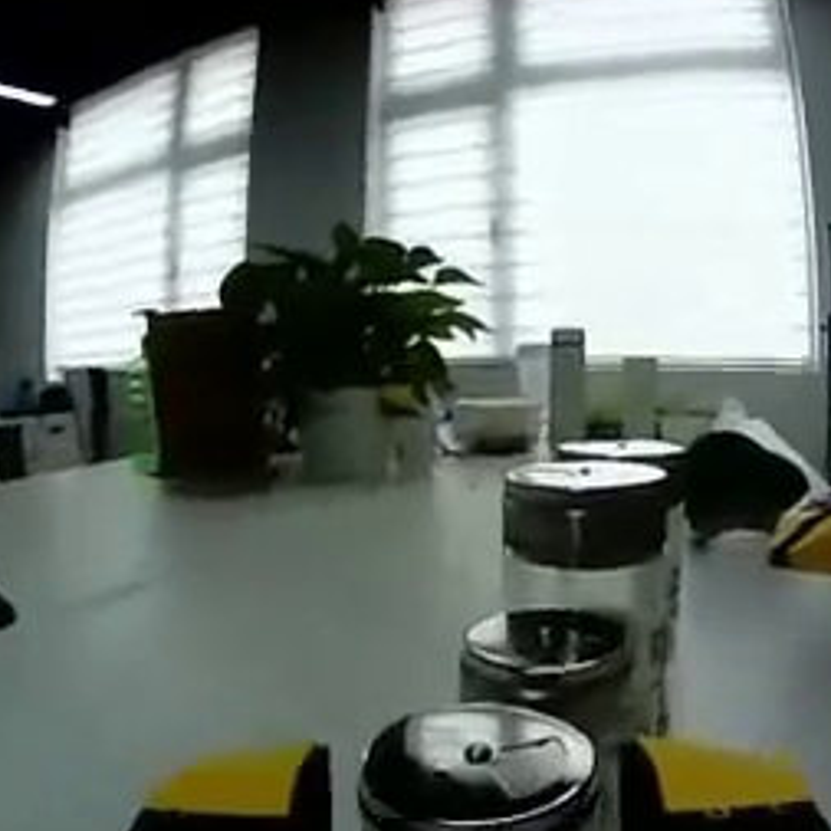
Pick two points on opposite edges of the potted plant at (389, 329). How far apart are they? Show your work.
Actual span ≈ 30.7 cm
Endpoints: (270, 388), (459, 295)
Span in pixels = √((459 − 270)² + (388 − 295)²) = 211 px
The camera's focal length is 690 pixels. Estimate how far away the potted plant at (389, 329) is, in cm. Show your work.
Depth = focal length × actual span / span in pixels = 690 × 30.7 / 211 = 100.4 cm
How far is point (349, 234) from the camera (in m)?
1.008
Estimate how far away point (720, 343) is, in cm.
234.2
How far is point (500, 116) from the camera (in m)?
2.544
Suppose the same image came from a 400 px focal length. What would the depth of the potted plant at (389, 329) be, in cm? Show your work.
Depth = focal length × actual span / span in pixels = 400 × 30.7 / 211 = 58.2 cm
